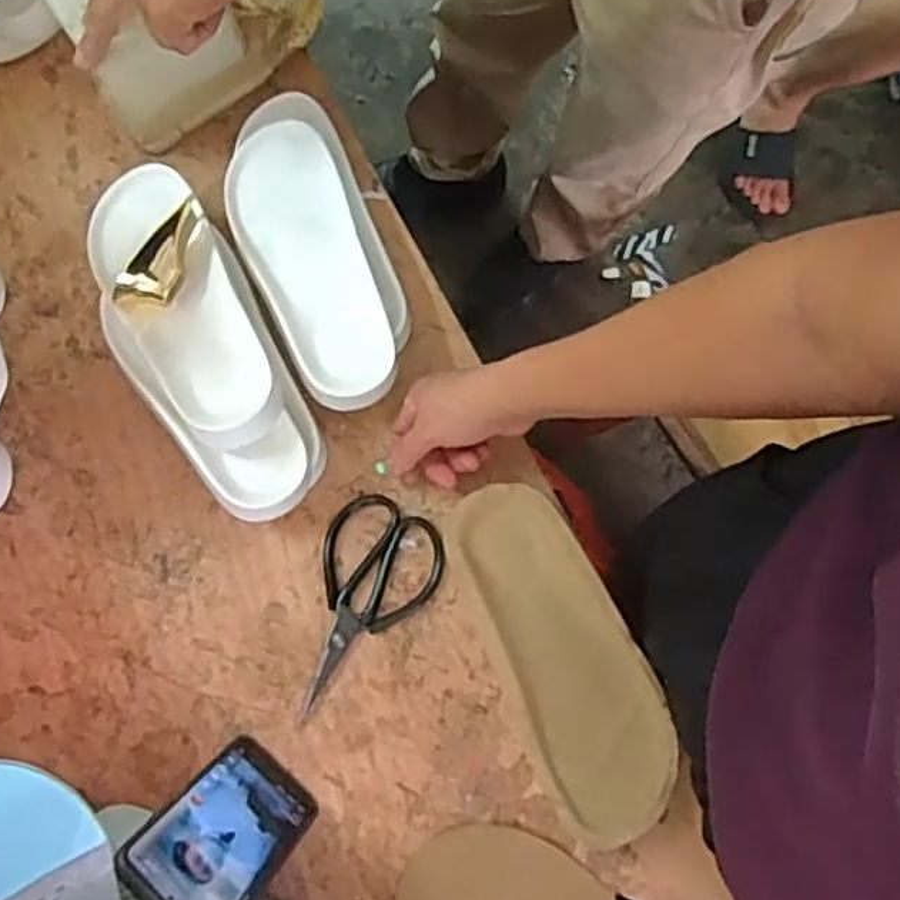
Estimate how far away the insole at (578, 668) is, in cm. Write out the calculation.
Opposite edges: (498, 482), (638, 841)
True size ≈ 27.6 cm
Apparent size = √((638 − 498)² + (841 − 482)²) = 385 px
Focal length ≈ 860 px
Depth = focal length × true size ÷ apparent size = 860 × 27.6 ÷ 385 = 61.7 cm
